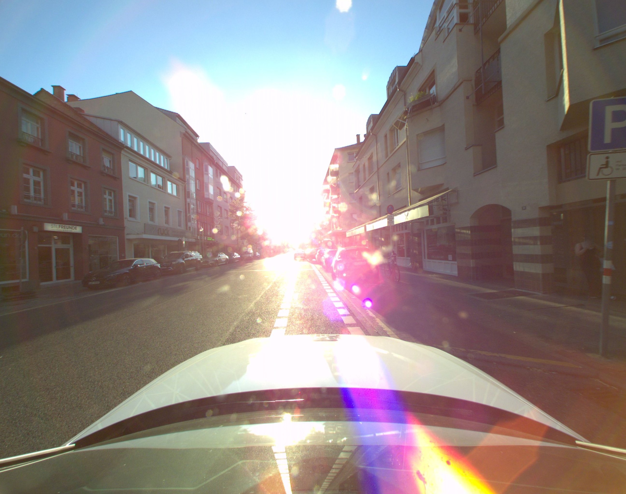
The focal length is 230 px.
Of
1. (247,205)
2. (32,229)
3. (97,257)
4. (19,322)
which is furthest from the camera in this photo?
(247,205)

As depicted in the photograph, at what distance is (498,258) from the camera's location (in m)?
9.03

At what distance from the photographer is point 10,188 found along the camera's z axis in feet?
36.6

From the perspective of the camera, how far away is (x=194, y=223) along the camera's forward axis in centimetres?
2898

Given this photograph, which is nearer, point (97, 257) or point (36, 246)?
point (36, 246)

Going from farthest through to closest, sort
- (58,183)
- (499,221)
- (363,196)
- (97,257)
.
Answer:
(363,196)
(97,257)
(58,183)
(499,221)

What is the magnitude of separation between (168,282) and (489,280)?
15055 mm

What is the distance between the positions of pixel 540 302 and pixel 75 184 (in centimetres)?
2280

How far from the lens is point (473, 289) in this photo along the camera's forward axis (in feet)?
24.0

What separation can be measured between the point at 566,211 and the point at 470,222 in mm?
2485

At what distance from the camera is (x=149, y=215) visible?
71.1 feet

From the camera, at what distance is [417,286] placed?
839 centimetres

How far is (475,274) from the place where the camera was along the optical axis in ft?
28.6

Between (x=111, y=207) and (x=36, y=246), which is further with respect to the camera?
(x=111, y=207)

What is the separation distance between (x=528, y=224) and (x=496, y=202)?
50.2 inches

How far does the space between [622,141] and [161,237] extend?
25063 mm

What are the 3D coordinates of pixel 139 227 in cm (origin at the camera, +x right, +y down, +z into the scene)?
(-1506, -153, 1982)

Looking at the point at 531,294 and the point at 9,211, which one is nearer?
the point at 531,294

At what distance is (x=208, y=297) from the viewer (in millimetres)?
7738

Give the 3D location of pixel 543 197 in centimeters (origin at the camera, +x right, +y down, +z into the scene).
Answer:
(586, -122, 607)

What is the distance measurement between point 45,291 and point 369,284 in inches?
629

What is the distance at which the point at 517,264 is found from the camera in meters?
6.89

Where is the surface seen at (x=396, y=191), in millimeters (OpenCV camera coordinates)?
(5181, -3477, 15241)
